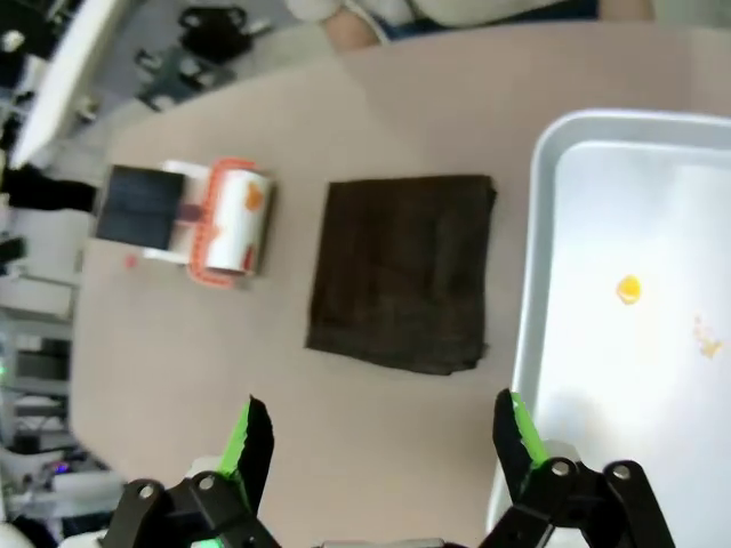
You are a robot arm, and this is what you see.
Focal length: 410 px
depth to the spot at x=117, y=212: 37.9 cm
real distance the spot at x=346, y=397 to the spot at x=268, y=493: 14.7 cm
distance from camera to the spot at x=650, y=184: 26.9 cm
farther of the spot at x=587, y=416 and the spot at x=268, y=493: The spot at x=268, y=493
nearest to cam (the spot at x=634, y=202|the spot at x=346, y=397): The spot at x=634, y=202
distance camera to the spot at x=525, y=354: 27.8 cm
